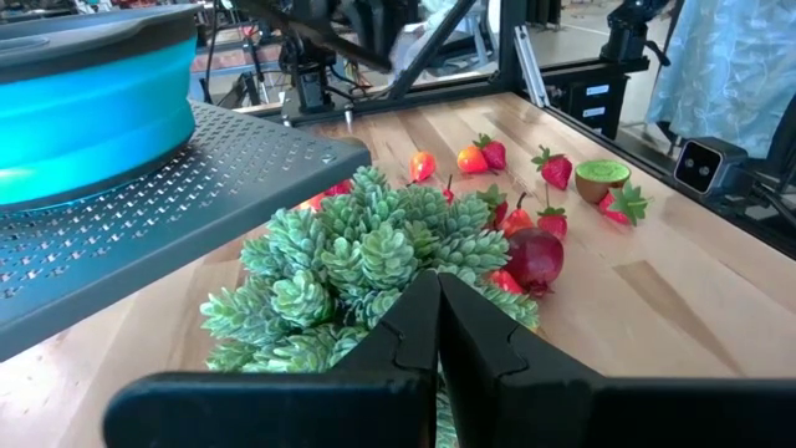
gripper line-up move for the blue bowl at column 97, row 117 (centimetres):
16.3 left, then 3.9 up
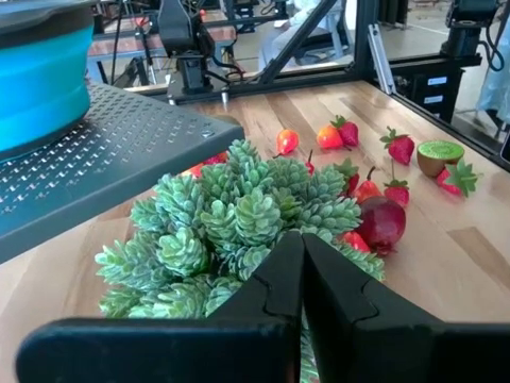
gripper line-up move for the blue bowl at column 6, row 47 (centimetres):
14.9 left, then 6.7 up
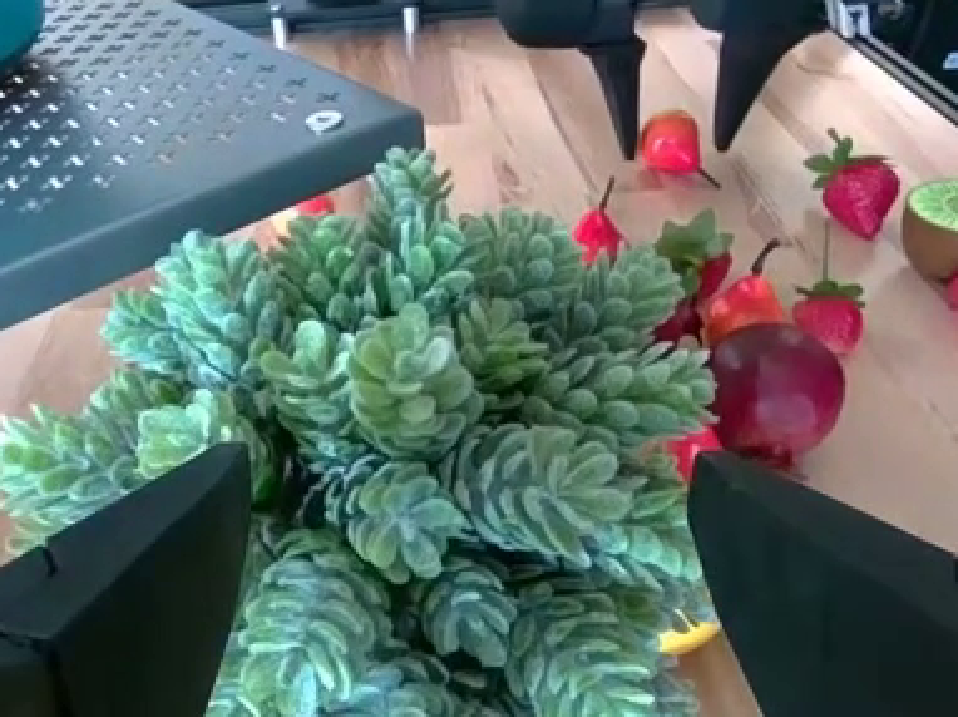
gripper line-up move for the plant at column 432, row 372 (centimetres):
0.6 left, then 1.4 up
